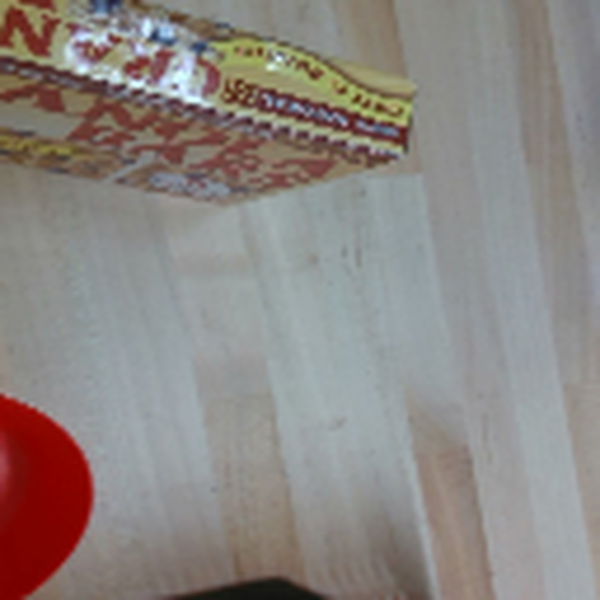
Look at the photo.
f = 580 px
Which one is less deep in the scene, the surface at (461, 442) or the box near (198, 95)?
The box near (198, 95).
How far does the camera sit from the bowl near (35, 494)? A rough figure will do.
28 cm.
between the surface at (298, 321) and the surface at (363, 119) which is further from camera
The surface at (298, 321).
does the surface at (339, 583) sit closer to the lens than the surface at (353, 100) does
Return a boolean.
False
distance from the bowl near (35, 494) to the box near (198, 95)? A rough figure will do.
19 cm.
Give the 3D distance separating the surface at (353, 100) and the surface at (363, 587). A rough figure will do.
30 cm.
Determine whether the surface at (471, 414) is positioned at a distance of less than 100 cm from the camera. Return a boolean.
True
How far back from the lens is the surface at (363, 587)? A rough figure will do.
37 cm.
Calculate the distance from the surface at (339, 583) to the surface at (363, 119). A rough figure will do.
28 cm.
